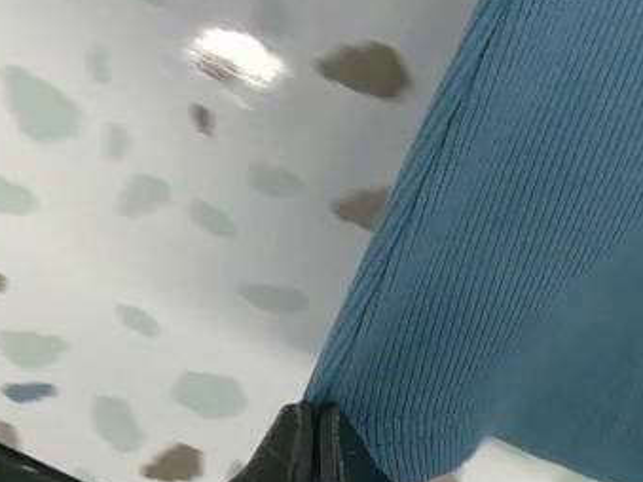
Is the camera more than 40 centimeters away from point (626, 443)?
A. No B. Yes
A.
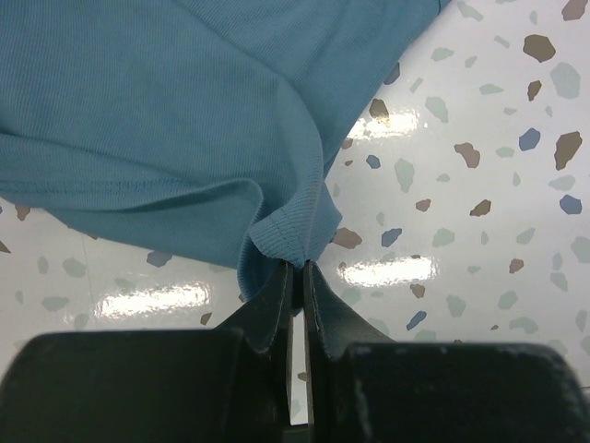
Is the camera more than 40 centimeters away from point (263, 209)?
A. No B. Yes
A.
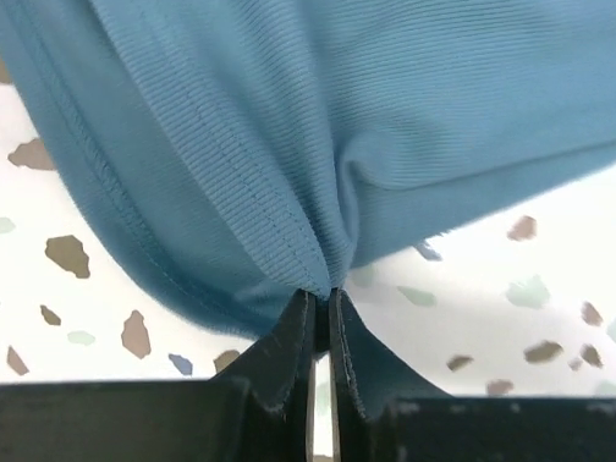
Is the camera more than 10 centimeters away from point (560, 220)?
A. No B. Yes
B.
